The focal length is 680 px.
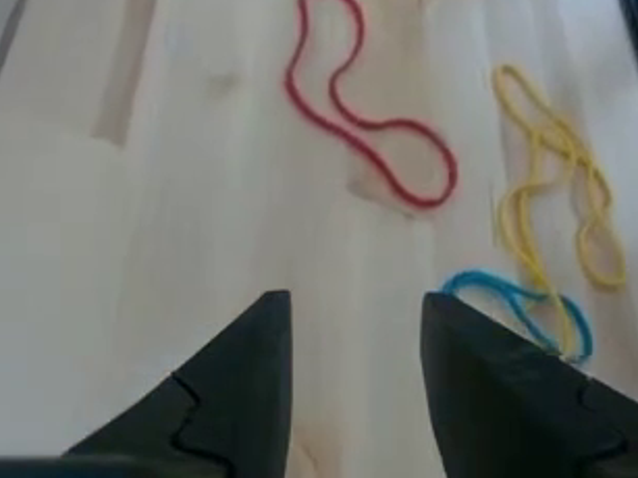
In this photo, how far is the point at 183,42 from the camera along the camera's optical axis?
256 millimetres

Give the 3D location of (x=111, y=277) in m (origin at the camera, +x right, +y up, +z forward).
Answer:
(-0.063, -0.011, 0.203)

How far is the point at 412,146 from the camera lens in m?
0.30

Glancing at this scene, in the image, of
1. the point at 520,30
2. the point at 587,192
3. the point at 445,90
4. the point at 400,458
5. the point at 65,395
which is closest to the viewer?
the point at 65,395

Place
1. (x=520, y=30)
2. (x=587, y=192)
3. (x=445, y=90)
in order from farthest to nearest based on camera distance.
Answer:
(x=520, y=30) > (x=587, y=192) > (x=445, y=90)

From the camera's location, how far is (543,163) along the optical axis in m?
0.34

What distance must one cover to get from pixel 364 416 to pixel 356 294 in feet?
0.14

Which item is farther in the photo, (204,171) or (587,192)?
(587,192)

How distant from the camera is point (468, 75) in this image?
34.5 cm

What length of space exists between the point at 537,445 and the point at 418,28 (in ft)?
0.99

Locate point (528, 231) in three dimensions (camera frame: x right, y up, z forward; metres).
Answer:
(0.097, 0.004, 0.316)

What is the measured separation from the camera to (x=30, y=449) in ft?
0.57

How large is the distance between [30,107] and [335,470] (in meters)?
0.15

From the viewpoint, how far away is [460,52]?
0.35 m

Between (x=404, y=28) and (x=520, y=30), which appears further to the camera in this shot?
(x=520, y=30)

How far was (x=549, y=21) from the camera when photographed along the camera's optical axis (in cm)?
41.4

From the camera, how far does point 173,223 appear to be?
0.22 metres

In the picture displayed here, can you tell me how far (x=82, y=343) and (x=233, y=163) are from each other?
8.7 cm

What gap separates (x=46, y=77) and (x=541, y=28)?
0.30 m

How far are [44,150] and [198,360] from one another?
0.15 meters

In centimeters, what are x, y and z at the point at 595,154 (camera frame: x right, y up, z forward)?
(15.3, 4.7, 37.5)

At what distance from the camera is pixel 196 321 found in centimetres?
21.1

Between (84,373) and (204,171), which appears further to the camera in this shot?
(204,171)
